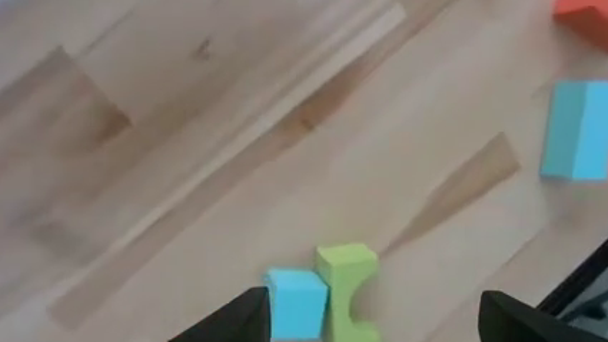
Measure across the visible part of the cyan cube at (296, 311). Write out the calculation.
True size ≈ 4.2 cm
Endpoints: (296, 268), (296, 341)
Size in pixels = 341 - 268 = 73 px
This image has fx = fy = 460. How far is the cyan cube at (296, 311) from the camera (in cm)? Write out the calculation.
Distance = focal length × true size / size in pixels = 460 × 4.2 / 73 = 26.5 cm
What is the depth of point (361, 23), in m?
0.25
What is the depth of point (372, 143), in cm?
27.5
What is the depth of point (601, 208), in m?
0.35
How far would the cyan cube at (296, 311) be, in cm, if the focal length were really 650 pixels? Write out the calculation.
Distance = focal length × true size / size in pixels = 650 × 4.2 / 73 = 37.4 cm
